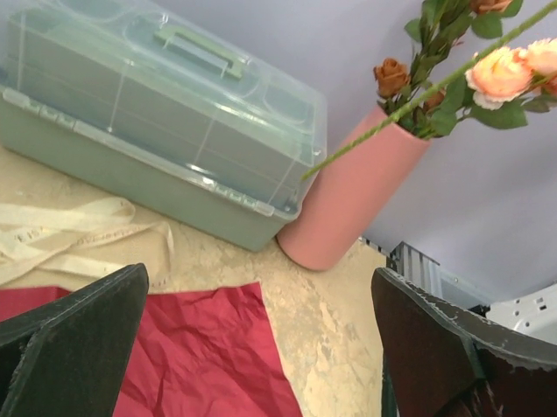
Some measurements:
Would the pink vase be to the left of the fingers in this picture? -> no
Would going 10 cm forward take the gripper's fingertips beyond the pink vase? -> no
